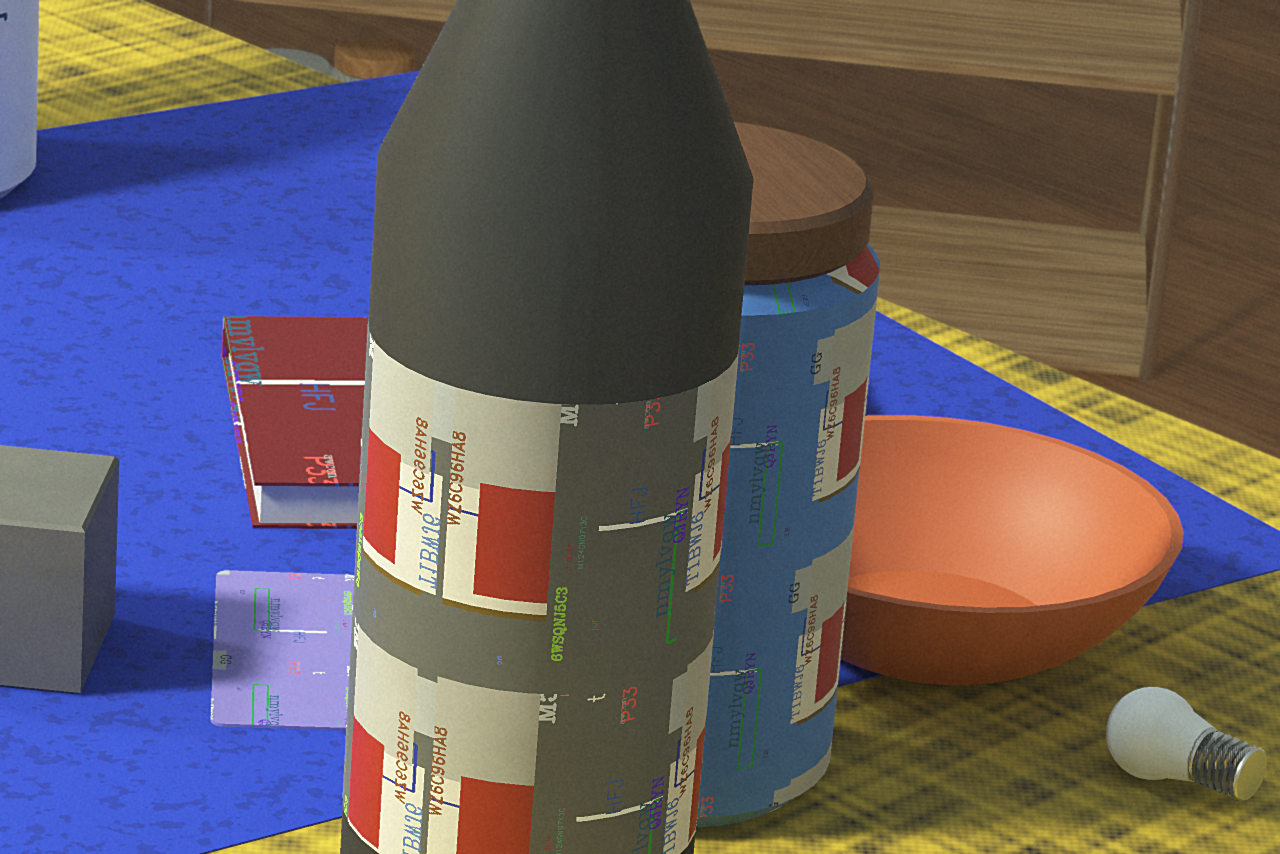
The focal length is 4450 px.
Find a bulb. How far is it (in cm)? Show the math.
Position in the image: (1180, 745)
Edge pixels: (1113, 708), (1251, 796)
Apparent size = √((1251 - 1113)² + (796 - 708)²) = 164 px
True size ≈ 3.9 cm
Depth = focal length · true size / apparent size = 4450 · 3.9 / 164 = 105.8 cm
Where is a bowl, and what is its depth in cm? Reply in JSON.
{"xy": [994, 550], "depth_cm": 116.8}
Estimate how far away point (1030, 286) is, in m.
3.219
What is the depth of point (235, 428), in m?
1.226
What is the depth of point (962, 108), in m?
3.600
